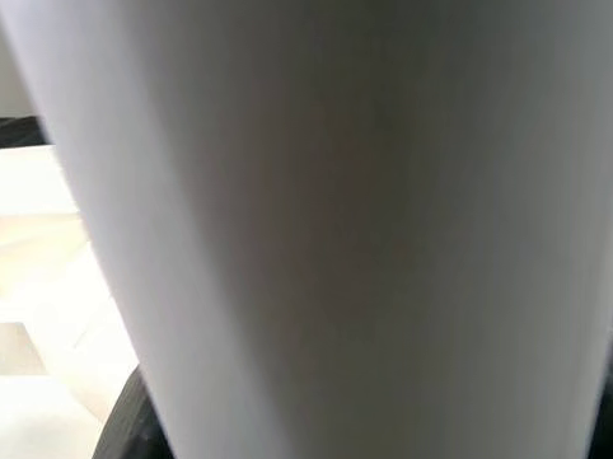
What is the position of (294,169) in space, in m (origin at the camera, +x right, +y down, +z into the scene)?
(-0.001, -0.005, 0.046)

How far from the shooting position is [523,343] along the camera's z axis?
5.5cm

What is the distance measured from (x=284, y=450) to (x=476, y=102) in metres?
0.044

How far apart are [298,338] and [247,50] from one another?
28 mm

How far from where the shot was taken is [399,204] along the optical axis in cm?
4.6

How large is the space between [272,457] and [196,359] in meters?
0.015

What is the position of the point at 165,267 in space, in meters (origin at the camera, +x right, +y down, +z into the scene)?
(-0.015, 0.004, 0.055)

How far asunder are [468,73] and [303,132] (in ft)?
0.048

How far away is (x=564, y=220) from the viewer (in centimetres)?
5.1

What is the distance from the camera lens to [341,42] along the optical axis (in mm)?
41

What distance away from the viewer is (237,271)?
51 millimetres

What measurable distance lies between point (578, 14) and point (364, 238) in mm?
26

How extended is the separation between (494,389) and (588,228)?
0.066 ft

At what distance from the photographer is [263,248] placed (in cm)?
4.9

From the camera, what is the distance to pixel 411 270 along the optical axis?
4.9cm

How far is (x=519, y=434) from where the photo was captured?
2.38 inches

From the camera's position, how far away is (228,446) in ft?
0.205

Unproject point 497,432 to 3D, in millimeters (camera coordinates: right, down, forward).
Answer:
(22, 23, 59)
